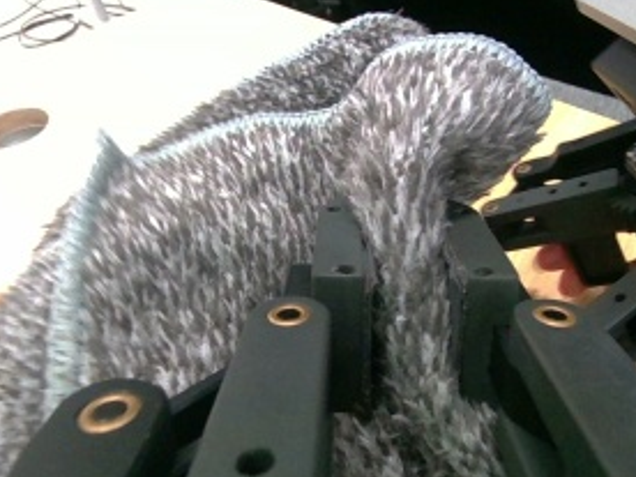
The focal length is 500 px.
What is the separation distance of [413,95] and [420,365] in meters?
0.052

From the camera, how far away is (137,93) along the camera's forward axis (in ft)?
1.279

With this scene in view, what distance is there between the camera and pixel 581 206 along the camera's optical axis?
0.162 m

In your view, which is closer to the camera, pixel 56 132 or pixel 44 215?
pixel 44 215

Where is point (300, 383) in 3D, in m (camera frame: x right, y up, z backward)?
(-0.002, -0.018, -0.063)

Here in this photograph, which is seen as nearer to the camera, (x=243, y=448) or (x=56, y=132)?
(x=243, y=448)

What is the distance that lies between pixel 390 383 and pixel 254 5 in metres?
0.468

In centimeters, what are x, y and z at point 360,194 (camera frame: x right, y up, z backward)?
(0.9, 0.9, -9.9)

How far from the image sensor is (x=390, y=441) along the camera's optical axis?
0.271 ft

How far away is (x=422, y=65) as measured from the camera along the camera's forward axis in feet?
0.329

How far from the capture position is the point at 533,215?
0.563 feet

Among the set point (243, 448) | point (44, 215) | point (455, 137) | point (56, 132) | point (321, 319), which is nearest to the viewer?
point (243, 448)

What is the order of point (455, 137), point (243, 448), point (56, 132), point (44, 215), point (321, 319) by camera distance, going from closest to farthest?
point (243, 448) < point (321, 319) < point (455, 137) < point (44, 215) < point (56, 132)

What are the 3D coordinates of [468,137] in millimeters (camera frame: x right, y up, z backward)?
(30, 20, -96)

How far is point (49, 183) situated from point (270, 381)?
1.026 feet

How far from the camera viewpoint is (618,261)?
178 millimetres

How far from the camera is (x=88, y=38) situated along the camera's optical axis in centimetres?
45.7

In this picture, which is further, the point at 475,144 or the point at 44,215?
the point at 44,215

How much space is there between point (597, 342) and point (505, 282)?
0.056 ft

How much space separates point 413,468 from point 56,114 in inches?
15.07

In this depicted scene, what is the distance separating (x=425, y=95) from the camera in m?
0.098

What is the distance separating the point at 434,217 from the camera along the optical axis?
0.094 metres
